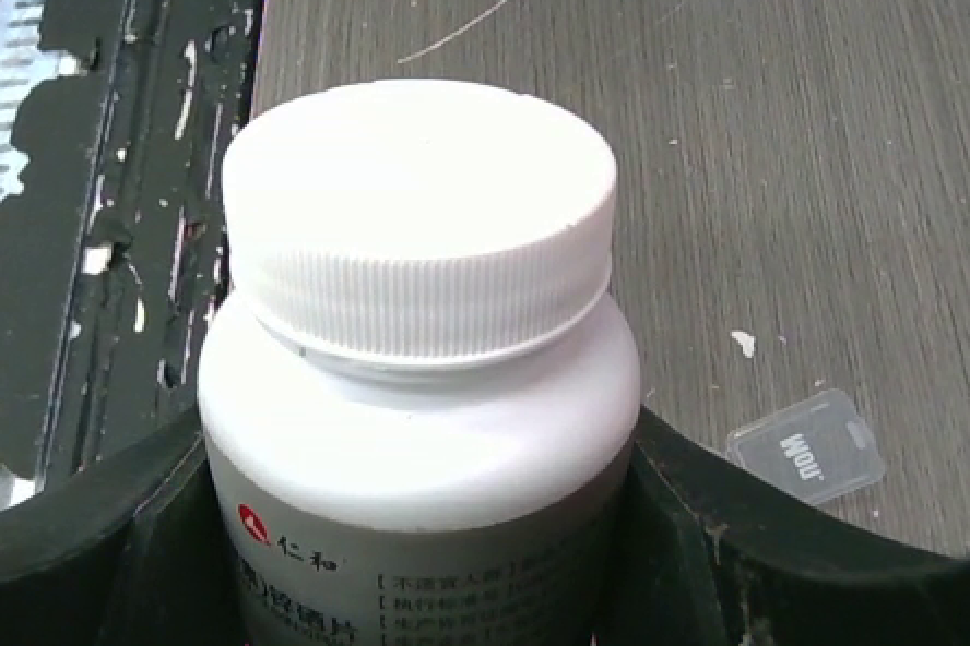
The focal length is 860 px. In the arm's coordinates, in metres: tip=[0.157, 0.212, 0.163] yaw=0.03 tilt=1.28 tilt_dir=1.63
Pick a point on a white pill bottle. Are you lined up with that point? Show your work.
White pill bottle: pixel (418, 369)
Where the gripper would land if it went straight down: (421, 389)
Gap right in the picture ≈ 0.006 m
Gap up in the picture ≈ -0.018 m (measured in the arm's xy plane; from this camera angle, the point appears above the landing spot)
Picture right, in the arm's axes = (cos(yaw), sin(yaw)) = (cos(0.03), sin(0.03)) = (1.000, 0.030)
Picture up, in the arm's axes = (-sin(yaw), cos(yaw)) = (-0.030, 1.000)
Move = gap right × picture right + gap up × picture up = 0.006 × (1.000, 0.030) + (-0.018) × (-0.030, 1.000) = (0.007, -0.018) m
Target = tip + move = (0.157, 0.212) + (0.007, -0.018) = (0.164, 0.194) m
Distance to move = √(0.007² + (-0.018)²) = 0.019 m
Lined up (within 0.02 m)? 0.019 < 0.02, so yes
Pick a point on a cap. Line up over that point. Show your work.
Cap: pixel (418, 223)
Where the gripper would land if it went straight down: (421, 389)
Gap right in the picture ≈ 0.008 m
Gap up in the picture ≈ -0.006 m (measured in the arm's xy plane; from this camera angle, the point appears above the landing spot)
Picture right, in the arm's axes = (cos(yaw), sin(yaw)) = (cos(0.03), sin(0.03)) = (1.000, 0.030)
Picture up, in the arm's axes = (-sin(yaw), cos(yaw)) = (-0.030, 1.000)
Move = gap right × picture right + gap up × picture up = 0.008 × (1.000, 0.030) + (-0.006) × (-0.030, 1.000) = (0.008, -0.006) m
Target = tip + move = (0.157, 0.212) + (0.008, -0.006) = (0.165, 0.206) m
Distance to move = √(0.008² + (-0.006)²) = 0.010 m
Lined up before moving (within 0.02 m)? 0.010 < 0.02, so yes
